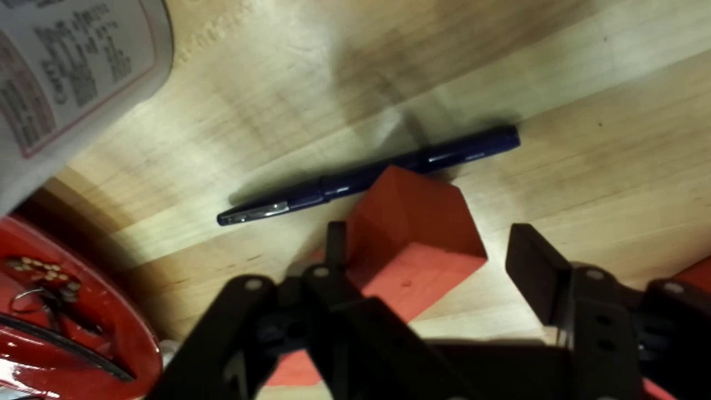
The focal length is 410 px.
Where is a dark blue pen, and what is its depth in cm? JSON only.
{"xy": [477, 146], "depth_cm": 15.6}
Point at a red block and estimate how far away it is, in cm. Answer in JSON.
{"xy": [415, 246], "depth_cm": 12.9}
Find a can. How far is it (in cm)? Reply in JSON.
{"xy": [87, 48], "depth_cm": 11.4}
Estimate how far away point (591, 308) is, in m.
0.098
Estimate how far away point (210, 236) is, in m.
0.224
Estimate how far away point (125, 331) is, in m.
0.293
